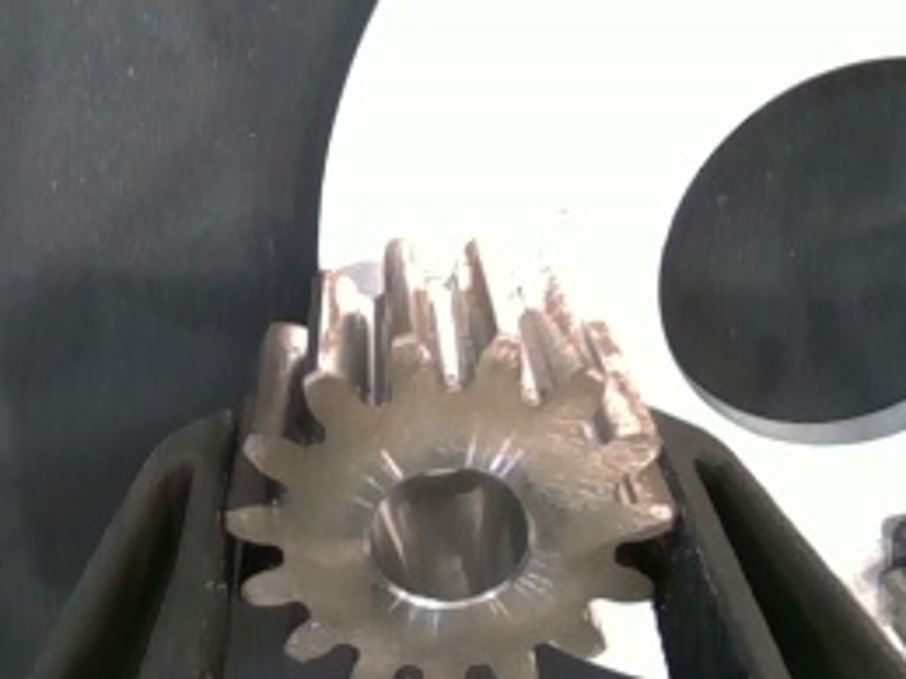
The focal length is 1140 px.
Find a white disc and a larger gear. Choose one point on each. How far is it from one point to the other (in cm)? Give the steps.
White disc: at (617, 5), depth ≈ 13.2 cm
Larger gear: at (446, 425), depth ≈ 9.9 cm
Difference across the image ≈ 5.7 cm
Depth difference = 13.2 - 9.9 = 3.3 cm
Straight-line distance = √(difference across the image² + depth difference²) = √(5.7² + 3.3²) = 6.6 cm
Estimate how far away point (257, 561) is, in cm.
11.3
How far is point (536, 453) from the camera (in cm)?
10.0
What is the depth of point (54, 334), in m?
0.163
